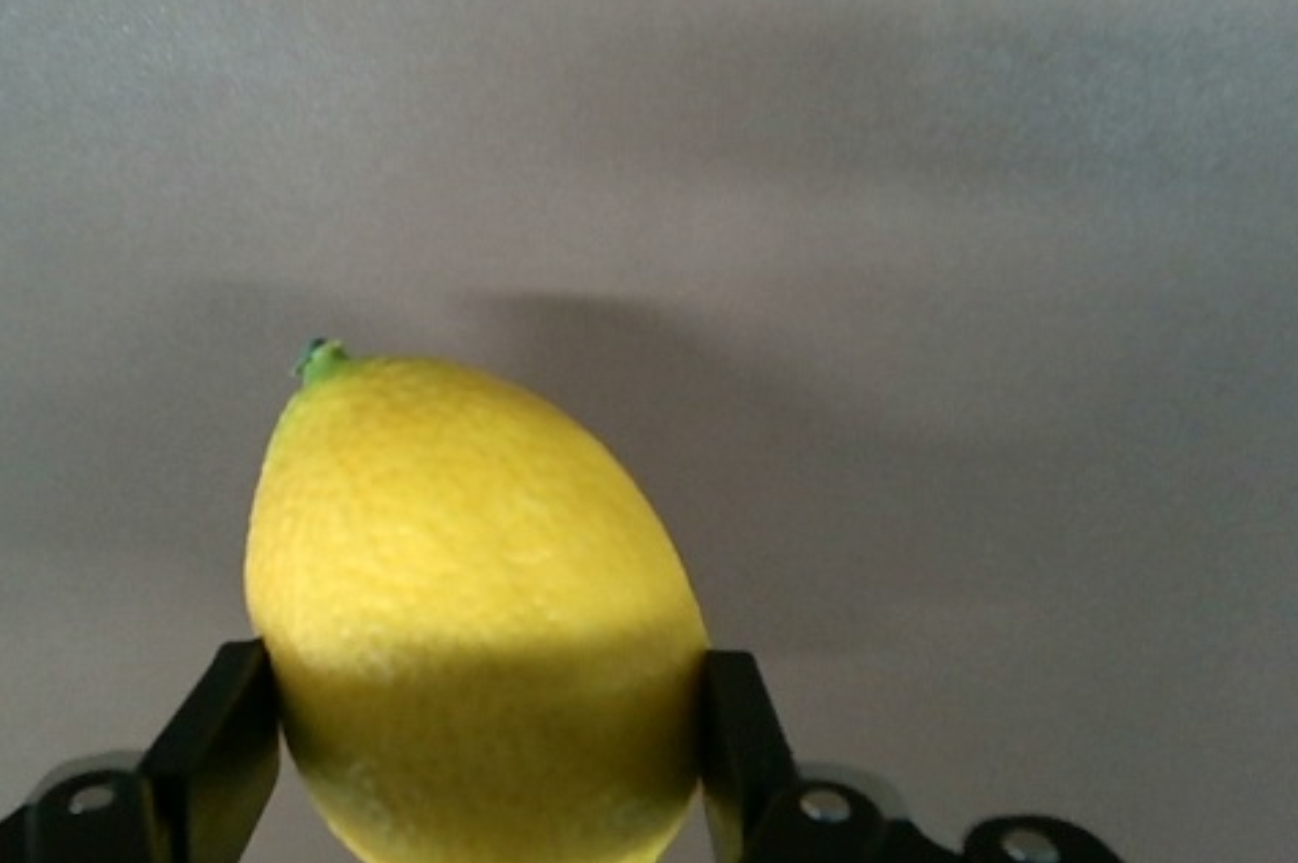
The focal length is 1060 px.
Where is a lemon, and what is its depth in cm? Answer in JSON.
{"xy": [476, 613], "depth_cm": 12.6}
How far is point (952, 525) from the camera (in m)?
0.220
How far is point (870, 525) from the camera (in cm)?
22.0
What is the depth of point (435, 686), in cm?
12.4
